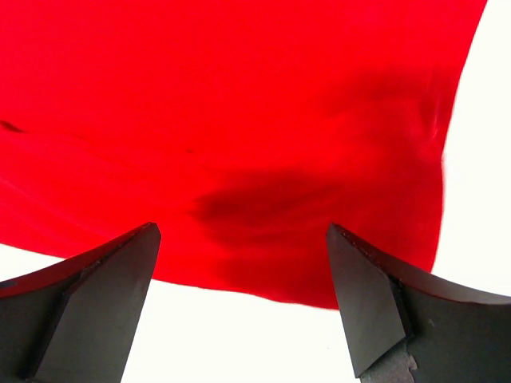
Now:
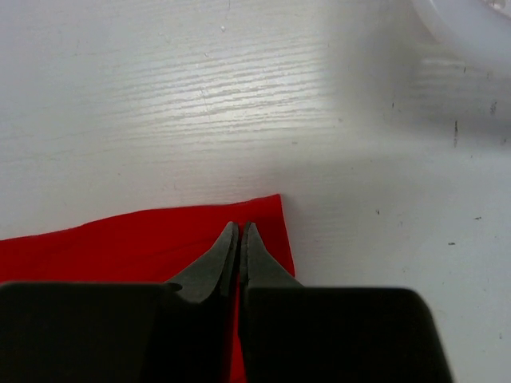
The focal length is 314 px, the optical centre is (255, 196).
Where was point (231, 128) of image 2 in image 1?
out of view
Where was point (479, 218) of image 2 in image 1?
out of view
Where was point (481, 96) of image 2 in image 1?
out of view
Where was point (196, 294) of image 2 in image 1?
on the gripper
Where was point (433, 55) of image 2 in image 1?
out of view
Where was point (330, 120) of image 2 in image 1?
out of view
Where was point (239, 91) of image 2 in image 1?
out of view
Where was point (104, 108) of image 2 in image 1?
out of view
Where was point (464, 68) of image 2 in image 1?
out of view
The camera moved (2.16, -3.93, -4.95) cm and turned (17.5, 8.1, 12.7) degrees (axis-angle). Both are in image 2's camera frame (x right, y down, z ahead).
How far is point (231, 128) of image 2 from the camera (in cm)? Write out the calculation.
Same point in image 1: out of view, so can't triangulate
Estimated depth ≈ 19.4 cm
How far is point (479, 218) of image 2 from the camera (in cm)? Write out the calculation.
Same point in image 1: out of view, so can't triangulate
Estimated depth ≈ 19.4 cm
